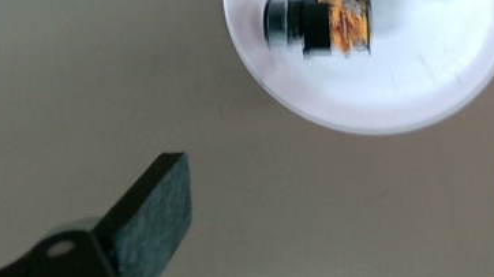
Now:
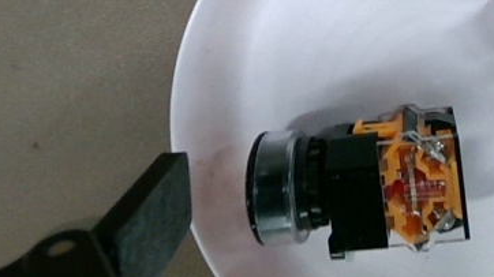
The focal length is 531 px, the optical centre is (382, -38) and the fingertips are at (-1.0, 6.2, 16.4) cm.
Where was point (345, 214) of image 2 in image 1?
[311, 38]
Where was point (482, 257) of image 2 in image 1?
[378, 65]
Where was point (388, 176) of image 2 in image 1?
[333, 23]
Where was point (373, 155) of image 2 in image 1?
[326, 14]
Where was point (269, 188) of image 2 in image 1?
[275, 23]
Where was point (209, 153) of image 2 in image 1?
[242, 3]
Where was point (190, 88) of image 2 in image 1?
out of view
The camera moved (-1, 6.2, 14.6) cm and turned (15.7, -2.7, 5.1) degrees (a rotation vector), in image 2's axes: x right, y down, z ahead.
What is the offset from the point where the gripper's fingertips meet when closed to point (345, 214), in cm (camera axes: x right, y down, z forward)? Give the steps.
Same point in image 1: (311, 38)
Lens distortion: small
Corrected for the turn = (311, 38) rotated by (-15.7, 2.7, -5.1) degrees = (346, 201)
Disparity in y = 201 - 214 = -13 px
Pixels from centre = 201 - (-38) = 239 px
Depth = (focal length × move down - pixels from centre × move ahead) / disparity = (531 × 6.2 - 239 × 14.6) / (-13) = (3292.2 - 3489.4) / (-13) = -197.2 / (-13) = 15.2 cm
Right of the camera = (x - centre x) × depth / focal length = (345 - 382) × 15.2 / 531 = -1.1 cm
Down from the camera = (y - centre y) × depth / focal length = (214 - (-38)) × 15.2 / 531 = 7.2 cm
From the fingertips = (right, down, depth) - fingertips = (-1.1, 7.2, 15.2) - (-1.0, 6.2, 16.4) = (-0.1, 1.0, -1.2) cm
Would closing now pinch that exact spot? maybe
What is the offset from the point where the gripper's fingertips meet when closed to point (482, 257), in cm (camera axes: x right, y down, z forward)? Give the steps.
Same point in image 1: (378, 65)
Lens distortion: small
Corrected for the turn = (378, 65) rotated by (-15.7, 2.7, -5.1) degrees = (421, 228)
Disparity in x = 421 - 482 = -61 px
Pixels from centre = 421 - 382 = 39 px
Depth = (focal length × move right - pixels from centre × move ahead) / disparity = (531 × (-1) - 39 × 14.6) / (-61) = (-531 - 569.4) / (-61) = -1100.4 / (-61) = 18.0 cm
Right of the camera = (x - centre x) × depth / focal length = (482 - 382) × 18.0 / 531 = 3.4 cm
Down from the camera = (y - centre y) × depth / focal length = (257 - (-38)) × 18.0 / 531 = 10.0 cm
From the fingertips = (right, down, depth) - fingertips = (3.4, 10.0, 18.0) - (-1.0, 6.2, 16.4) = (4.4, 3.8, 1.6) cm
Would closing now pinch that exact spot? no
